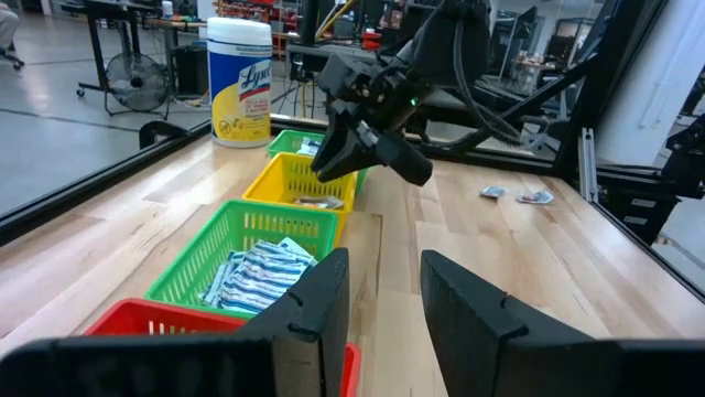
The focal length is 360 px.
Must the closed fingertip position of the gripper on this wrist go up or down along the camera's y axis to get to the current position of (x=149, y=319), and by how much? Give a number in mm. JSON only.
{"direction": "down", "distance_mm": 57}

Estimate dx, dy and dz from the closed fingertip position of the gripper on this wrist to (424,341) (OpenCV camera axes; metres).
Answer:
(0.051, 0.104, 0.204)

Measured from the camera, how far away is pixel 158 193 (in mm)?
475

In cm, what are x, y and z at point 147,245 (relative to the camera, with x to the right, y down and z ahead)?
(-22.4, 4.6, 38.0)

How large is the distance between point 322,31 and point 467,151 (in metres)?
0.67

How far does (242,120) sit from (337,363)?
0.62m

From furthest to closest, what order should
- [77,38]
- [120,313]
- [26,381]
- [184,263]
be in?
[77,38]
[184,263]
[120,313]
[26,381]

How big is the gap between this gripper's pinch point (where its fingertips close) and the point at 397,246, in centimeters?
33.5

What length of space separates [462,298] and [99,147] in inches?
113.33

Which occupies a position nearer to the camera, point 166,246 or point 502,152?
point 166,246

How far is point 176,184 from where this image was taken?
50.3 centimetres

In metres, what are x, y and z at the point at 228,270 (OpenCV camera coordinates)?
(-0.113, 0.061, 0.318)

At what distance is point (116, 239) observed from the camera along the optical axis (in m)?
0.38

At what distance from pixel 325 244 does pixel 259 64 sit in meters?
0.40

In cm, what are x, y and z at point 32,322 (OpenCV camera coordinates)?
(-25.6, 9.5, 28.0)

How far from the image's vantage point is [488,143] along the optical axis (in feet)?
2.65

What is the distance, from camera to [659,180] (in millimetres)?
720

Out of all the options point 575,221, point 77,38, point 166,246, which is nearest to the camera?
point 166,246

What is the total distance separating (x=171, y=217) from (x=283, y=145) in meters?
0.21

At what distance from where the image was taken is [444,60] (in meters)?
0.30

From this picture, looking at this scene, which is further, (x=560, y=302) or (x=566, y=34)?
(x=566, y=34)

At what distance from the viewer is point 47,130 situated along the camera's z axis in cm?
245.9

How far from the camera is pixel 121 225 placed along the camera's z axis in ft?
1.32

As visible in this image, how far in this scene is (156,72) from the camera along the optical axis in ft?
9.98

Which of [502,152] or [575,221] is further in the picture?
[502,152]

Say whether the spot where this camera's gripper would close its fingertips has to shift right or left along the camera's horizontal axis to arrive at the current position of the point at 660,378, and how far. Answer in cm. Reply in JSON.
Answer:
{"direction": "right", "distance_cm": 2.2}

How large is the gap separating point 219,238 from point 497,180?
52.1 cm
